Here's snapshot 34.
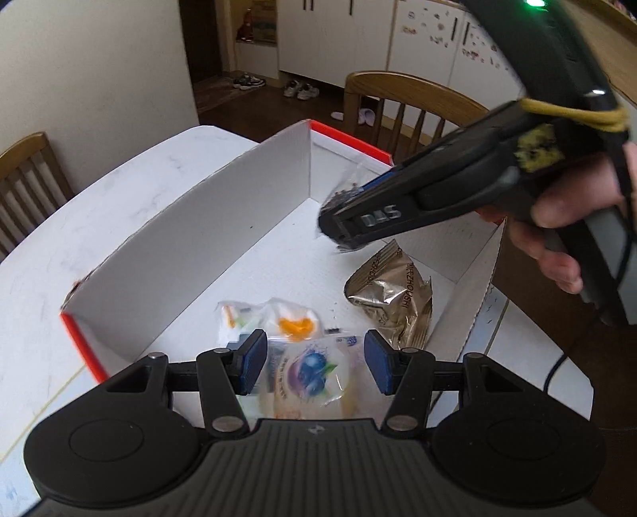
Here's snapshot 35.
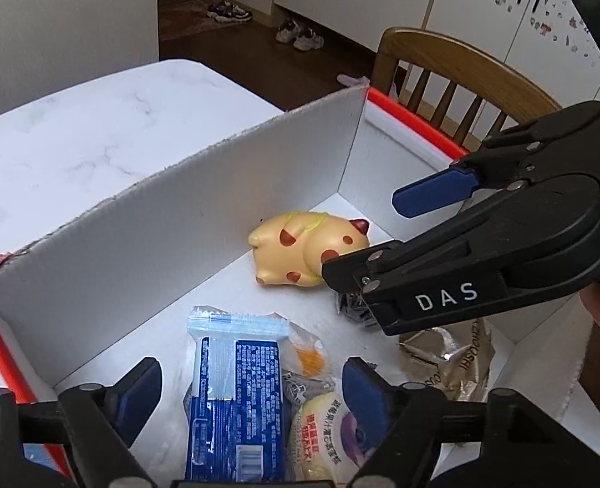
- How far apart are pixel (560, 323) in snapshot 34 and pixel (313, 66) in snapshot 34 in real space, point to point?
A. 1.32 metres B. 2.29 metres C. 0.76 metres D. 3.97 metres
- B.
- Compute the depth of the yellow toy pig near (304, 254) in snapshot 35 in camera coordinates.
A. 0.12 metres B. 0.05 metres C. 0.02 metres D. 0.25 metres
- D.
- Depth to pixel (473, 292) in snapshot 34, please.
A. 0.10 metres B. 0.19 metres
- B.
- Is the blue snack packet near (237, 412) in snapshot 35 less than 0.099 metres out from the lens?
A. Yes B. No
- B.
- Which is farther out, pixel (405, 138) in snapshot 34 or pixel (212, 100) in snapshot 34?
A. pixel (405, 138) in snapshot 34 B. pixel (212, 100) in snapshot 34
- B.
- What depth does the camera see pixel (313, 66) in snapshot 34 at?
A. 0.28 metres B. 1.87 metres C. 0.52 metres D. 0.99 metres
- B.
